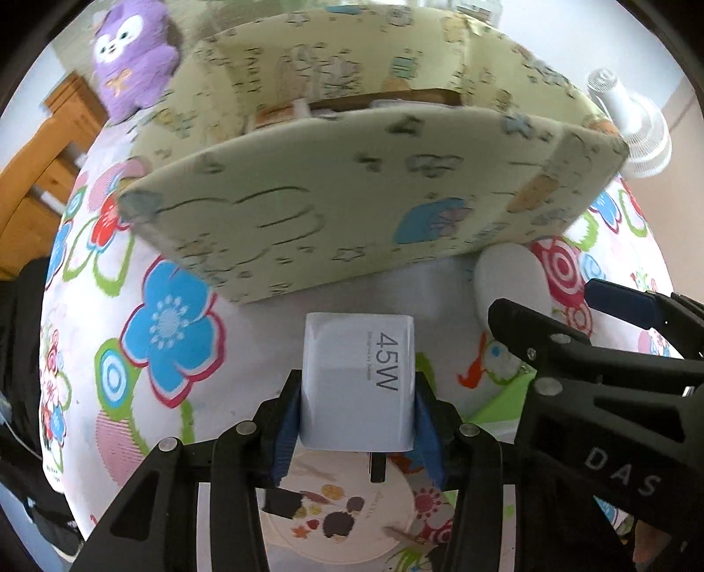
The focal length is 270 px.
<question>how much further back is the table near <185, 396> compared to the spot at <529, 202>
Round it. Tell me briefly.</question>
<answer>4 centimeters behind.</answer>
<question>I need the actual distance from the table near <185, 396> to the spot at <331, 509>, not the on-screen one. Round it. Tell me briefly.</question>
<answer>10 centimeters or so.</answer>
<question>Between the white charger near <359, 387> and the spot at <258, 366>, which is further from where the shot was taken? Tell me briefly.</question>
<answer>The spot at <258, 366>, by depth.</answer>
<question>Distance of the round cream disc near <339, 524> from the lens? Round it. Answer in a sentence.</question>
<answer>I'd estimate 10 centimeters.</answer>
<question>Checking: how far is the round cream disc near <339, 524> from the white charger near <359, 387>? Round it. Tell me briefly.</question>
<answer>8 centimeters</answer>
